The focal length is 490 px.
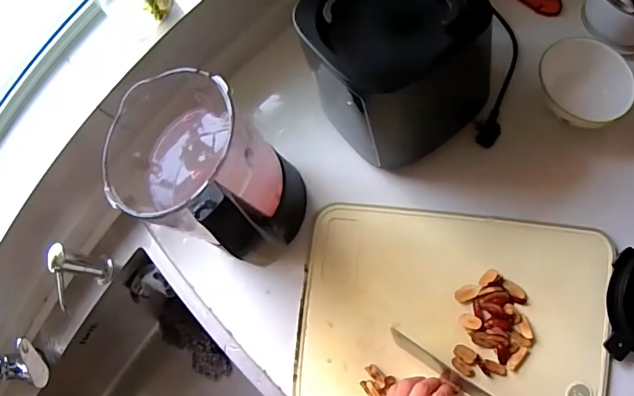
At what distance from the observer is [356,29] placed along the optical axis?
474 mm

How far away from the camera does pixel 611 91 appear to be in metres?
0.531

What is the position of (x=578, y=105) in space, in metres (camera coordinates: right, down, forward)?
(0.322, -0.130, 0.548)

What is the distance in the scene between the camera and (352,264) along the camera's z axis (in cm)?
60.2

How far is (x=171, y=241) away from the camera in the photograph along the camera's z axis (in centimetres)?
69.2

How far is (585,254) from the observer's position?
1.728ft

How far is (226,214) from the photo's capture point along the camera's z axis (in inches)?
16.43

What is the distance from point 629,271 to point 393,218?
298 mm

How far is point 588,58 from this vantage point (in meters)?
0.545

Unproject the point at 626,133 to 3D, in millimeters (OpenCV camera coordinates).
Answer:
(411, -105, 562)

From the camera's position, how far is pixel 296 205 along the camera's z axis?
62.5cm

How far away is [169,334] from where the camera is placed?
33.00 inches

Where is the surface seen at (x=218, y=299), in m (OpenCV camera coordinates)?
(-0.137, 0.131, 0.641)
